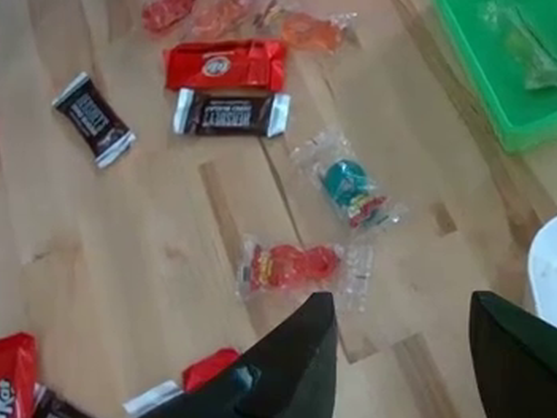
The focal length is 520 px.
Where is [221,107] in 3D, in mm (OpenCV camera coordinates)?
(-35, -66, 354)

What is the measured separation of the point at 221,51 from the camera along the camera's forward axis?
0.36 metres

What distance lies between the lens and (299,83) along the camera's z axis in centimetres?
35.1

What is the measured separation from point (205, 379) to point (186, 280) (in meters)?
0.06

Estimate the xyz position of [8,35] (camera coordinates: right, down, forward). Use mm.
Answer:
(-204, -133, 445)

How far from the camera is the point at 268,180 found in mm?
333

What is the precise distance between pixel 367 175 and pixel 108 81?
20.5 cm

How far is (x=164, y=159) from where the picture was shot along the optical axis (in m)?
0.36

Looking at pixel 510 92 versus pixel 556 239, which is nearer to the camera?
pixel 556 239

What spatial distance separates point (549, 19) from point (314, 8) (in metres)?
0.16

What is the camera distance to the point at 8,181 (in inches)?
15.49

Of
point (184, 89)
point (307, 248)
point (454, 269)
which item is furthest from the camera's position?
point (184, 89)

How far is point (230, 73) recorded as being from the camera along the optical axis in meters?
0.36

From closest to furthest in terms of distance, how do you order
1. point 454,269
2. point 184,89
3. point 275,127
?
1. point 454,269
2. point 275,127
3. point 184,89

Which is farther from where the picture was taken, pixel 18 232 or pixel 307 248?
pixel 18 232

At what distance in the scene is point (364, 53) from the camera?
344 mm

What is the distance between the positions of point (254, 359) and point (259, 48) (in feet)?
1.00

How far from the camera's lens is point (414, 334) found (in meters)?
0.27

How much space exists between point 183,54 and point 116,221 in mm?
121

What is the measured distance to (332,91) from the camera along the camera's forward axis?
0.34m

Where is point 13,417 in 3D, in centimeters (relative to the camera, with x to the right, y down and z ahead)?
(-14.6, 11.7, 31.3)

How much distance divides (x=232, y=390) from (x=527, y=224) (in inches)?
9.98

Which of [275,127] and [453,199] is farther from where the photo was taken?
[275,127]
